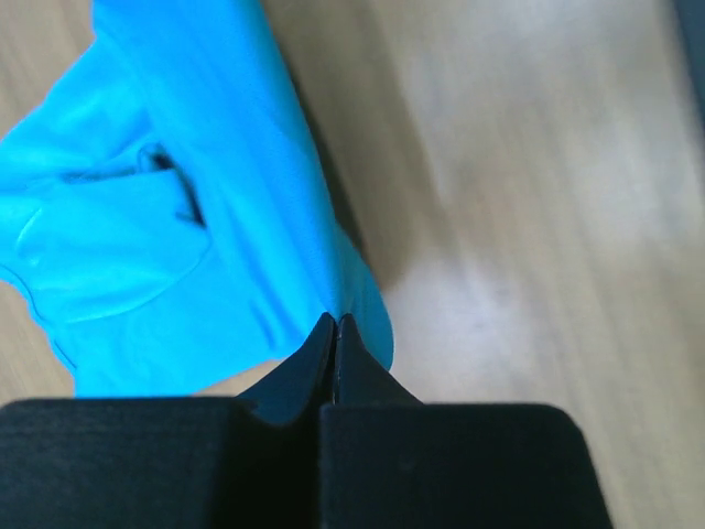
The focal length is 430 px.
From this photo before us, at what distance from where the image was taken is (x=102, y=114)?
0.275m

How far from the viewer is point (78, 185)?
28.0 centimetres

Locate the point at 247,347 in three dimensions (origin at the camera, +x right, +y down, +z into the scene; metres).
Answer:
(-0.074, 0.052, 0.293)

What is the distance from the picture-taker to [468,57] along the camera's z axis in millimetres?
227

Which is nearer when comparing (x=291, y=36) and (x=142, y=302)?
(x=291, y=36)

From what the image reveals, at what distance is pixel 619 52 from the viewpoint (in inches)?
8.19

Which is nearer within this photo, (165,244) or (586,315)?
(586,315)

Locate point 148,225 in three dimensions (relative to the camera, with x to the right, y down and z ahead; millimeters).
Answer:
(-134, -29, 277)

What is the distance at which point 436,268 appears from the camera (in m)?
0.260

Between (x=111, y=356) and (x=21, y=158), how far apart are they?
6.07 inches

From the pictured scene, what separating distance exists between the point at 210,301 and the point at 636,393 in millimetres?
266

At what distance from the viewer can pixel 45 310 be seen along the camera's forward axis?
0.338 m

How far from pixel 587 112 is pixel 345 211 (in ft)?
0.464

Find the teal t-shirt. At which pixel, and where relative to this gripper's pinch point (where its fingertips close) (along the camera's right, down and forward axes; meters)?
[187,208], offset (-0.100, -0.055, 0.122)

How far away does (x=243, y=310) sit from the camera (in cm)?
28.0

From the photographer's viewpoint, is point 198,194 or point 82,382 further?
point 82,382

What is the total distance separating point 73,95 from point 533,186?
11.39 inches

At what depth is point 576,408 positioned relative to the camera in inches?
10.06
